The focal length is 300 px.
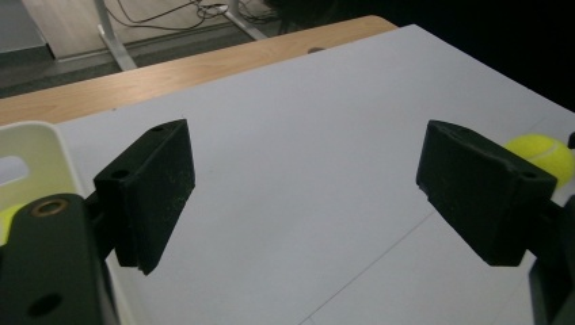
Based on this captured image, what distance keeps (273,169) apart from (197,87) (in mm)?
167

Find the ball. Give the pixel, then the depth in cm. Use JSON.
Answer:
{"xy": [539, 152], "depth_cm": 30.1}

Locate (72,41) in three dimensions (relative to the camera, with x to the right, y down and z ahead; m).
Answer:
(-1.169, -0.662, 1.587)

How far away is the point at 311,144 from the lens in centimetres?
34.6

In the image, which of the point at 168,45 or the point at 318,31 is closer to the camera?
the point at 318,31

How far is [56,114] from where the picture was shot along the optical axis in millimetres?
352

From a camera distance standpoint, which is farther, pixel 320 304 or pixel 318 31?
pixel 318 31

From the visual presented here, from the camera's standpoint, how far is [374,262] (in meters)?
0.260

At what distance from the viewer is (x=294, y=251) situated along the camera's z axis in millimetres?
258

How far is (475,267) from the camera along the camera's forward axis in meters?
0.271

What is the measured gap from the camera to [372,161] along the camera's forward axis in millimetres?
341

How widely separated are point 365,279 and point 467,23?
1180mm

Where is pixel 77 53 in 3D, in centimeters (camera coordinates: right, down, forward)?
(-109.3, -57.1, 152.3)

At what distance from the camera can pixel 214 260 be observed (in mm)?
243

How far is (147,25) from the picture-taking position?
1.824 m

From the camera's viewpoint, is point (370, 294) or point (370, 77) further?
point (370, 77)

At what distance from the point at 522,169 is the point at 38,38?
6.265 feet

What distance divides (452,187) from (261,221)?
0.206m
